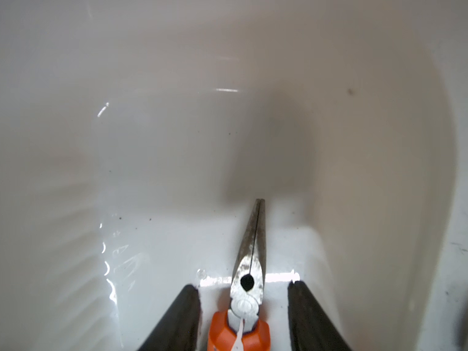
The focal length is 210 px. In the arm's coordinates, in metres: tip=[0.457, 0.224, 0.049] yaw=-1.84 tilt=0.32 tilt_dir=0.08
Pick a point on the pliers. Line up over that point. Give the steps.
Pliers: at (248, 270)
Where the gripper would land: (243, 273)
Gap right in the image ≈ 0.003 m
Gap up in the image ≈ 0.002 m
Image right, in the arm's axes = (cos(yaw), sin(yaw)) = (cos(-1.84), sin(-1.84)) = (-0.266, -0.964)
Image up, in the arm's axes = (-sin(yaw), cos(yaw)) = (0.964, -0.266)
Move = gap right × image right + gap up × image up = 0.003 × (-0.266, -0.964) + 0.002 × (0.964, -0.266) = (0.001, -0.003) m
New position = tip + move = (0.457, 0.224) + (0.001, -0.003) = (0.458, 0.221) m
Distance to move = √(0.001² + (-0.003)²) = 0.003 m
Lined up before moving (within 0.02 m)? 0.003 < 0.02, so yes
